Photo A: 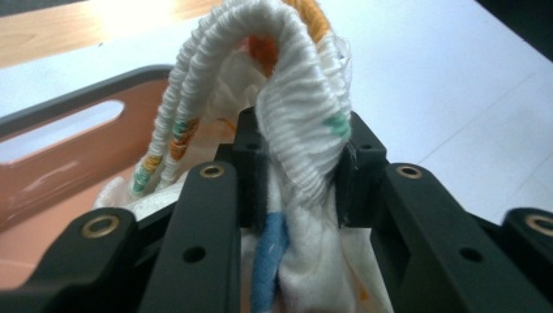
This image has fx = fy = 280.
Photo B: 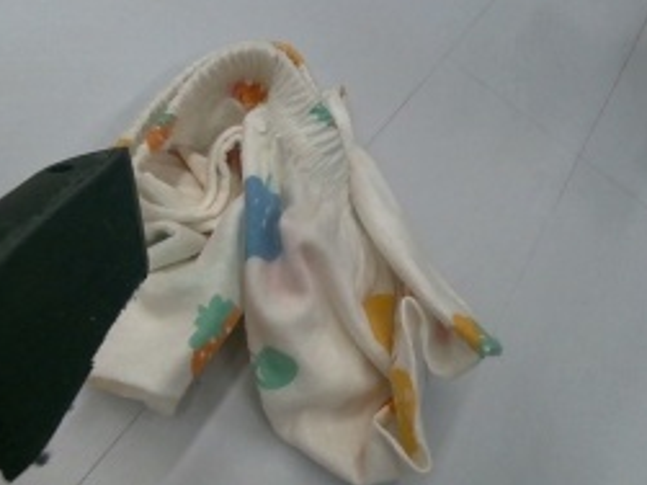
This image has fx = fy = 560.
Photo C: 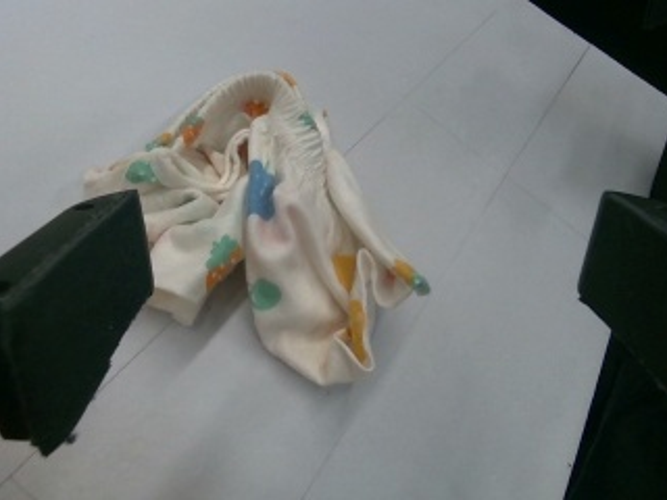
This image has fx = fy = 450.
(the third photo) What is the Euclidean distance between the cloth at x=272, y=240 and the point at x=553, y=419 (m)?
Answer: Approximately 0.180 meters
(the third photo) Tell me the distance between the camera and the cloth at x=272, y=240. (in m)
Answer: Approximately 0.196 meters
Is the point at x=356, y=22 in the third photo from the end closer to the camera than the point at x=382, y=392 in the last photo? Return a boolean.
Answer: False
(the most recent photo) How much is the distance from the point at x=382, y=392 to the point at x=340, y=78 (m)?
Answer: Approximately 0.214 meters
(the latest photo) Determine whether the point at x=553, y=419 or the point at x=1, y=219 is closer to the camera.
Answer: The point at x=1, y=219
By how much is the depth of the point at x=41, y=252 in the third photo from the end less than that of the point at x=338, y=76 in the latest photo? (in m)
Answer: 0.115 meters
